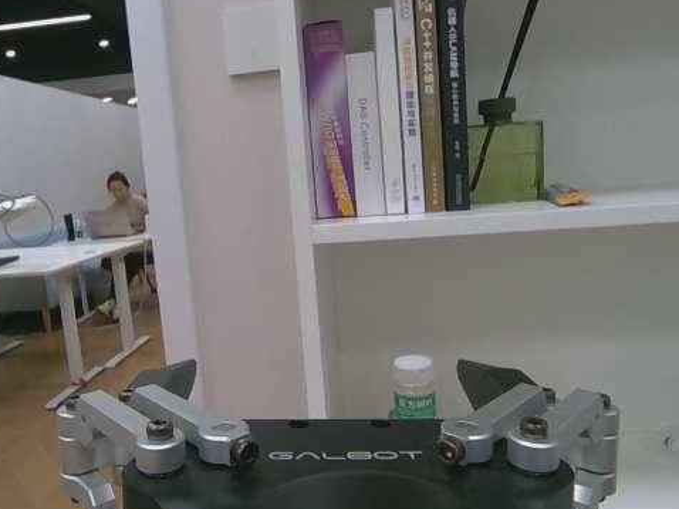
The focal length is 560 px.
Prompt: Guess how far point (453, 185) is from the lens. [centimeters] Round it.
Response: approx. 59 centimeters

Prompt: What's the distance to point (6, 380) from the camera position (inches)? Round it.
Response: approx. 129 inches

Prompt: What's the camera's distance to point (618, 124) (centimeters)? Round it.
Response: approx. 75 centimeters

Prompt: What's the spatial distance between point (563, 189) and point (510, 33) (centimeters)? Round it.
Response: approx. 24 centimeters

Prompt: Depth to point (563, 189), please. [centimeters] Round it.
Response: approx. 65 centimeters

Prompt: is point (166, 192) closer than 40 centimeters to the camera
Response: no

